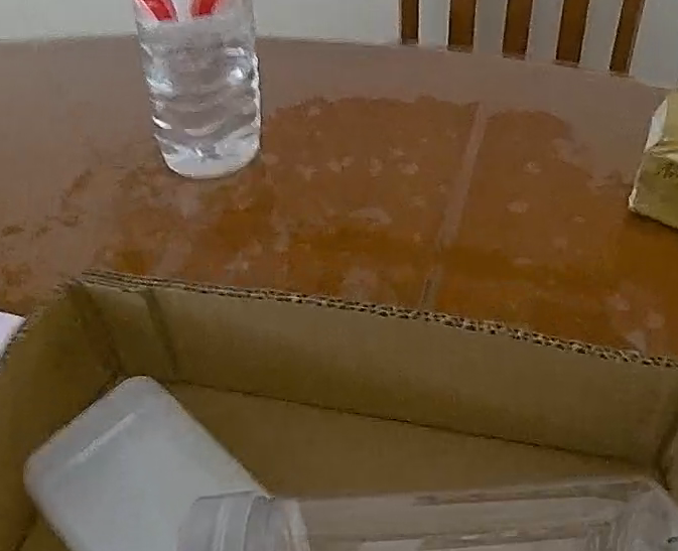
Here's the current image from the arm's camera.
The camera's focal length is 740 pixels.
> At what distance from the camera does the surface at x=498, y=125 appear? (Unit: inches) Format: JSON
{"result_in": 18.1}
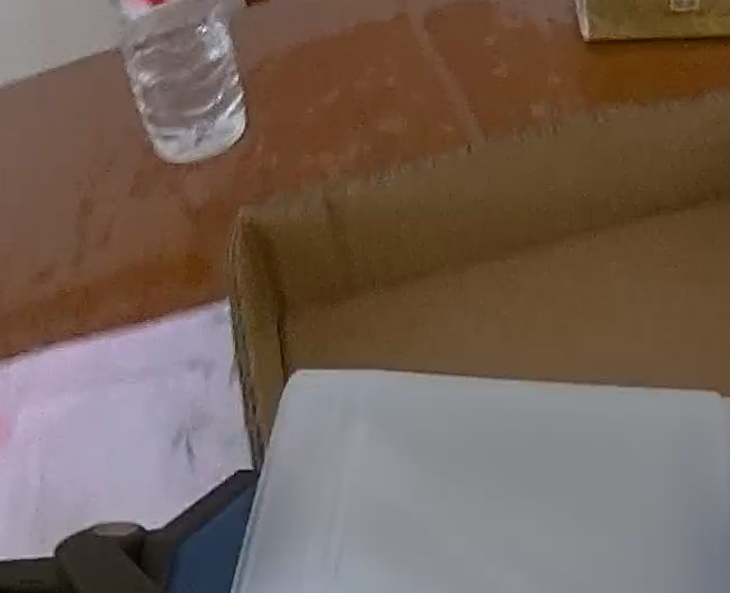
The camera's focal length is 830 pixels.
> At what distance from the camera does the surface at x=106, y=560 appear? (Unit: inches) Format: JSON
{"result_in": 3.7}
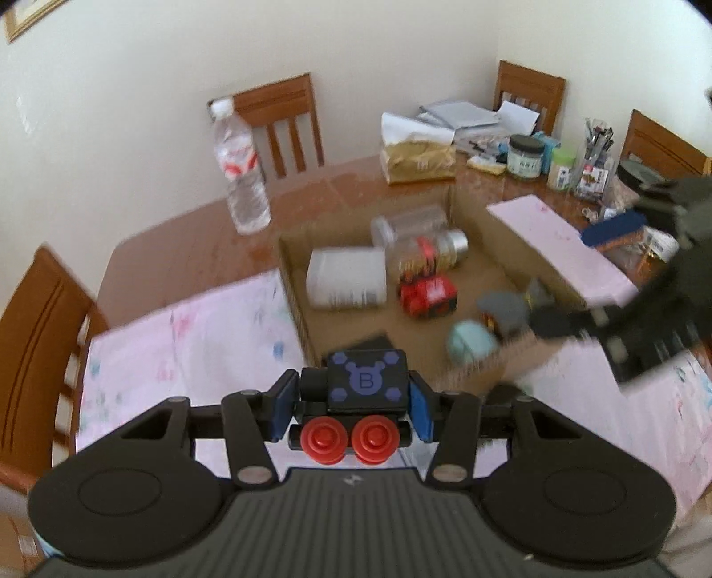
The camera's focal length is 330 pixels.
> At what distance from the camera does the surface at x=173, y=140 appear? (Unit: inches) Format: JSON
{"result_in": 39.5}
